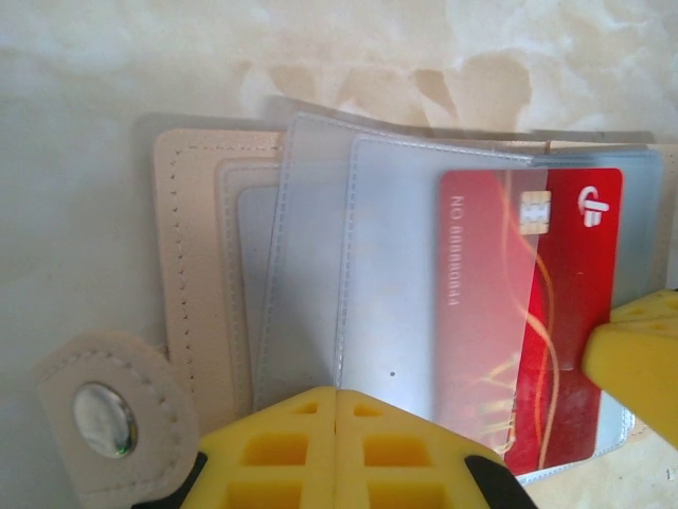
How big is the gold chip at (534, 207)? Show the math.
True size ~ 1.1 cm
Opposite edges: (534, 191), (534, 234)
Size in the image = 234 - 191 = 43 px
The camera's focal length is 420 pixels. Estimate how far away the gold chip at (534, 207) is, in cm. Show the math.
Depth = focal length * true size / size in the image = 420 * 1.1 / 43 = 10.7 cm
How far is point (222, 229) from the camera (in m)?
0.08
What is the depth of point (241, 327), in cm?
8.6
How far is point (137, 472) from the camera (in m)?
0.05
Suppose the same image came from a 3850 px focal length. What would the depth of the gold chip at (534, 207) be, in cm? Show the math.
Depth = focal length * true size / size in the image = 3850 * 1.1 / 43 = 98.5 cm
